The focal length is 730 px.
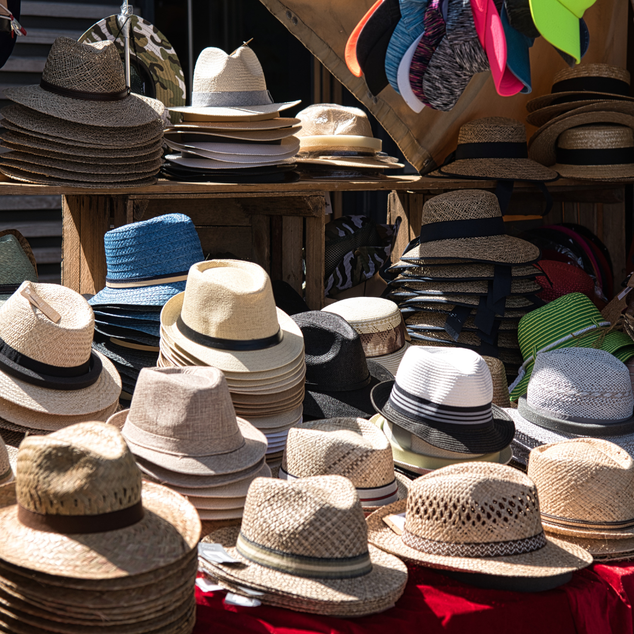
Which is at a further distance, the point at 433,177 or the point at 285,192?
the point at 433,177

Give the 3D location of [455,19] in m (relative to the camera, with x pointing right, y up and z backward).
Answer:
(0.55, 1.19, -2.91)

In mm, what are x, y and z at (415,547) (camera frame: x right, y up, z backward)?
(255, -595, -1869)

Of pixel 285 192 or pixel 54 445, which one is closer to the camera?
pixel 54 445

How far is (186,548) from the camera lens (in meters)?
1.48

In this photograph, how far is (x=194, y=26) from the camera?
5.73 metres

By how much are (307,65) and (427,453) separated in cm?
459

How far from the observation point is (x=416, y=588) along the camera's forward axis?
183 cm

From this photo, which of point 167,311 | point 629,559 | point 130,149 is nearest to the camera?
point 629,559

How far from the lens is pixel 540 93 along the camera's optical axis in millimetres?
4516

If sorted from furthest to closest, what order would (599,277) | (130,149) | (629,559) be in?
(599,277) > (130,149) > (629,559)

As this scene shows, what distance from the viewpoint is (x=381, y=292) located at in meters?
4.50

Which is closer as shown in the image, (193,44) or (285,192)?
(285,192)

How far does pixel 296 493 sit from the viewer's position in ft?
5.49

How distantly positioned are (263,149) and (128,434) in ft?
5.90

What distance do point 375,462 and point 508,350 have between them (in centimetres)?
173

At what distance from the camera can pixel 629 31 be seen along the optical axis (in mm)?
4520

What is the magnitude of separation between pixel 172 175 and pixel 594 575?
95.1 inches

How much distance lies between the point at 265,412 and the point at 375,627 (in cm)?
91

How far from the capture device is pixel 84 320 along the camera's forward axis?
2.29 meters

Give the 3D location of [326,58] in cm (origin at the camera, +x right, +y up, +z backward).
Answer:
(5, 135, -380)

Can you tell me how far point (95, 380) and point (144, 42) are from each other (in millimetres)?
2314

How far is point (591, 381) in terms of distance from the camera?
2443mm
